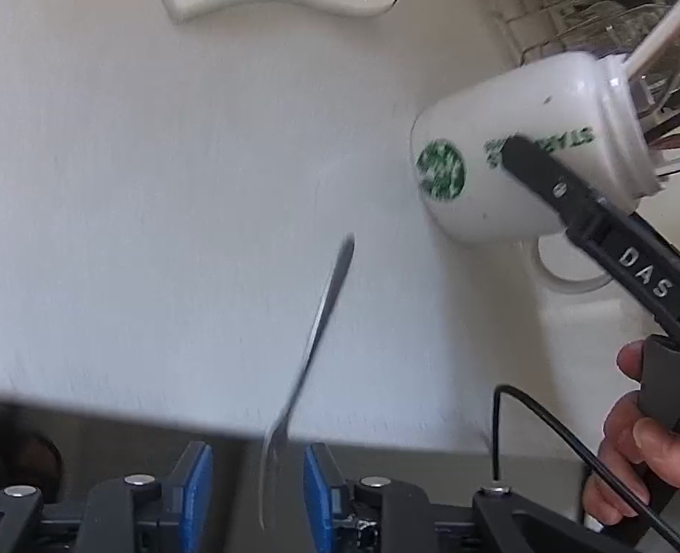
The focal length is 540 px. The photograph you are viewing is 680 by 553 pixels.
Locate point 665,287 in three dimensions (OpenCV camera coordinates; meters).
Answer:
(0.123, 0.001, 0.180)

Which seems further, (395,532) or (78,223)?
(78,223)

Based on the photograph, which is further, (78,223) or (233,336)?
(233,336)

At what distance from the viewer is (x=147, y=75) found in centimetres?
18.1

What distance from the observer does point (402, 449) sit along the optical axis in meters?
0.248

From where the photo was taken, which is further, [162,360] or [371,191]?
[371,191]

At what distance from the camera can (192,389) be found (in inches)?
6.90

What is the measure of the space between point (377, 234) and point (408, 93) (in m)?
0.094

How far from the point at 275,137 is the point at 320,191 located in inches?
1.19

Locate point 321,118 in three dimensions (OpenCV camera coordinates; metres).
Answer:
(-0.007, -0.071, 0.241)

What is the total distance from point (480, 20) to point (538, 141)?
20.5cm

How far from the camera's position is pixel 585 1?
435 millimetres

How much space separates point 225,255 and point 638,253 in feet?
0.512

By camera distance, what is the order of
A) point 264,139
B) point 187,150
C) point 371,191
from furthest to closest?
point 371,191, point 264,139, point 187,150

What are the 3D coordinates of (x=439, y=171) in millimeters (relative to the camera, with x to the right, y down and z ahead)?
(52, -54, 277)

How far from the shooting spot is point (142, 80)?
0.180 m

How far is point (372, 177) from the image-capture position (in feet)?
0.846

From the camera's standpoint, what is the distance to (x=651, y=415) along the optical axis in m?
0.216

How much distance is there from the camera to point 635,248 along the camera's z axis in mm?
189

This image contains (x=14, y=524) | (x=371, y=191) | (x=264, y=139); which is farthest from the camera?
(x=371, y=191)

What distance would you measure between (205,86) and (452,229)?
15.2 cm

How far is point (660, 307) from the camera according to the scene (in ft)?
0.593

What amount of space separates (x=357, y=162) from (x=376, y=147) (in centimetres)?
1.9
